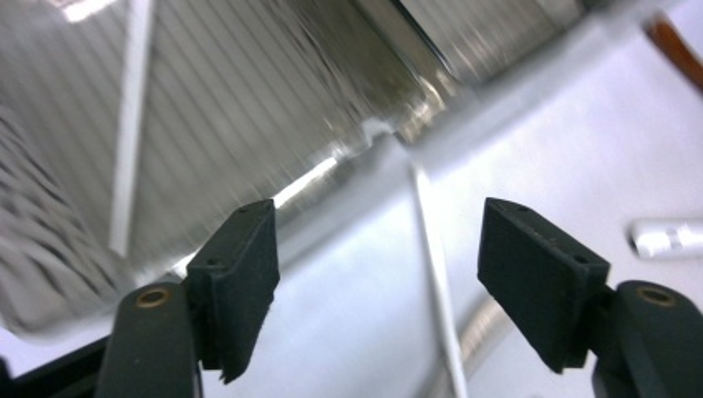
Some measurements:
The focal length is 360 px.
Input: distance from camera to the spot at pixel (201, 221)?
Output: Roughly 18.4 centimeters.
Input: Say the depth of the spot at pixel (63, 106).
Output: Roughly 19.0 centimeters.
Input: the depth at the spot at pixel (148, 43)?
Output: Roughly 20.4 centimeters.
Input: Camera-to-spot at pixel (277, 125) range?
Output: Roughly 20.4 centimeters.
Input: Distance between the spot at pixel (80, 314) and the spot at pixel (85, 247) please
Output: Roughly 3.1 centimeters.
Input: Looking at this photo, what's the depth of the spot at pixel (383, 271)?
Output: Roughly 19.6 centimeters.
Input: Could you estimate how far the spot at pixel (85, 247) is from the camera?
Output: Roughly 17.2 centimeters.
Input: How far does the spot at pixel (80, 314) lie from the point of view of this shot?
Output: Roughly 16.9 centimeters.
